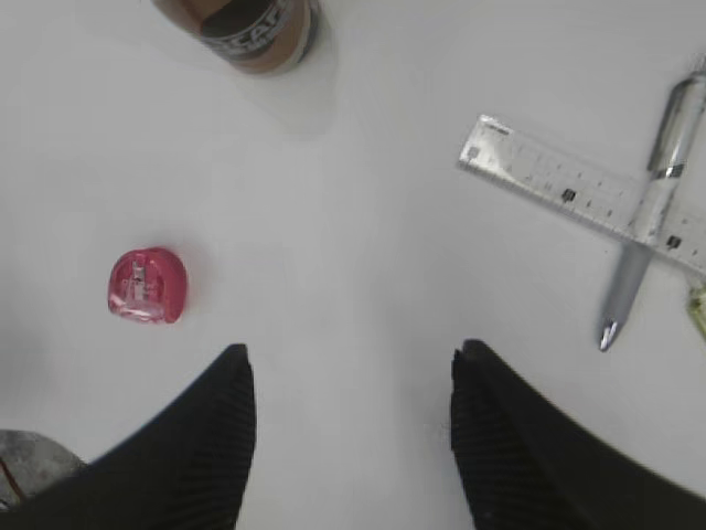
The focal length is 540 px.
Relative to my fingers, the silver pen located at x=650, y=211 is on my right.
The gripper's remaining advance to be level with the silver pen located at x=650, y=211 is 13.1 centimetres.
